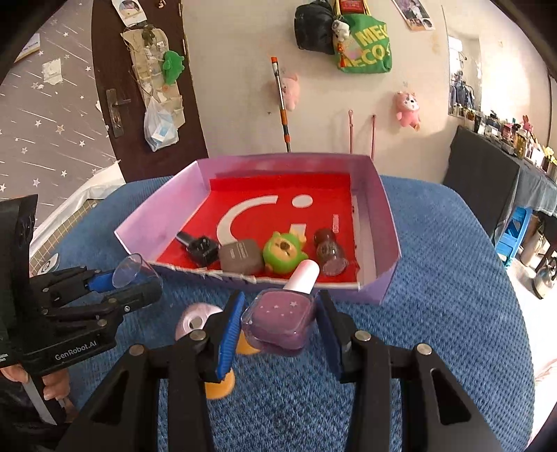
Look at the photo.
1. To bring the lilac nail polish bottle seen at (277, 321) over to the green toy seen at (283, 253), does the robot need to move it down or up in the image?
up
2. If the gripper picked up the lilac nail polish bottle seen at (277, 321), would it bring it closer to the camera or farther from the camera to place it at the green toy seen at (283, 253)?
farther
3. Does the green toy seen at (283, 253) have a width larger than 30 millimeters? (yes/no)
yes
